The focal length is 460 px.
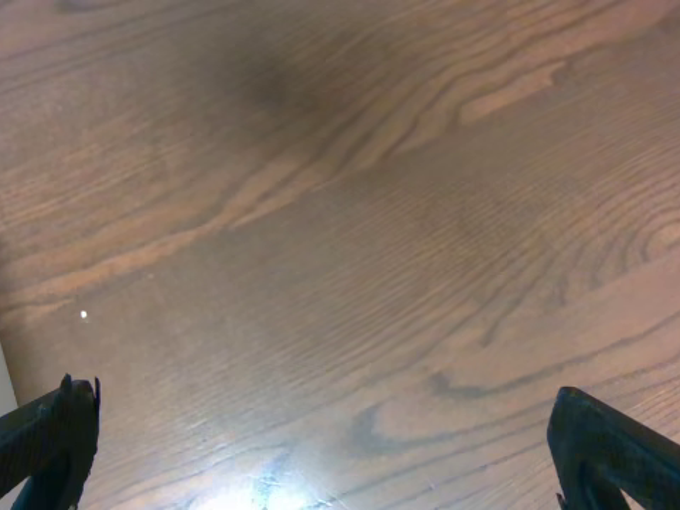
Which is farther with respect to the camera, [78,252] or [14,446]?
[78,252]

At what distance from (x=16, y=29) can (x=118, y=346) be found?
0.303 metres

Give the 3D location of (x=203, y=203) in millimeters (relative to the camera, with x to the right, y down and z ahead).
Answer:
(-117, -44, 388)

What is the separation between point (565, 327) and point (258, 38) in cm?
37.2

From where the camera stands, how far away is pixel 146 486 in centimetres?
34.8

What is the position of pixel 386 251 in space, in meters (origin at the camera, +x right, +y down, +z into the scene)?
(0.039, -0.003, 0.394)

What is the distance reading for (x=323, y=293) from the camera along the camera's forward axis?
0.384 meters

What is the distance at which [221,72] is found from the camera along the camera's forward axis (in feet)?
1.338

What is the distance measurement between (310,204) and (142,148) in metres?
0.155

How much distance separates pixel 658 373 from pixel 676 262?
0.324 feet

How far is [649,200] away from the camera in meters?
0.421

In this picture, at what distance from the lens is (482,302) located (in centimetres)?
39.3

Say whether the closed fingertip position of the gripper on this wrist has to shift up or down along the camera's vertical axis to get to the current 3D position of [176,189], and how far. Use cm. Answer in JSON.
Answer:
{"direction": "up", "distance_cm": 9.1}

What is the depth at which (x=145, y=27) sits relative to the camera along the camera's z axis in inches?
16.11

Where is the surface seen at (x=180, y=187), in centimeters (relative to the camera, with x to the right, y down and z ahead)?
(-13.7, -5.8, 38.8)

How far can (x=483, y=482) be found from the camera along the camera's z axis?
0.370 metres

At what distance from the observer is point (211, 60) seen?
409 mm

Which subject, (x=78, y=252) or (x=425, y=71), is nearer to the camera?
(x=78, y=252)

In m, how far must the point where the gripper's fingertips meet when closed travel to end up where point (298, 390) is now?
0.286

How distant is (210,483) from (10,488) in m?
0.321

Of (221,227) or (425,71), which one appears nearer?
(221,227)

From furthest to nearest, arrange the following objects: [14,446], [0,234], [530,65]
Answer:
[530,65] → [0,234] → [14,446]

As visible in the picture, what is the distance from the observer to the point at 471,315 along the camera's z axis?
0.391 m

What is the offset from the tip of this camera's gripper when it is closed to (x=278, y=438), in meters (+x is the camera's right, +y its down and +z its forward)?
(-0.045, 0.111, 0.267)

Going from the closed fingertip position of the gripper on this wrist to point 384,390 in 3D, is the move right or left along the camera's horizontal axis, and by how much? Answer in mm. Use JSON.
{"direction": "right", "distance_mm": 40}

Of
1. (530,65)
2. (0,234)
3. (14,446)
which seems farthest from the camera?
(530,65)

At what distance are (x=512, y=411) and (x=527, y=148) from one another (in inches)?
9.05
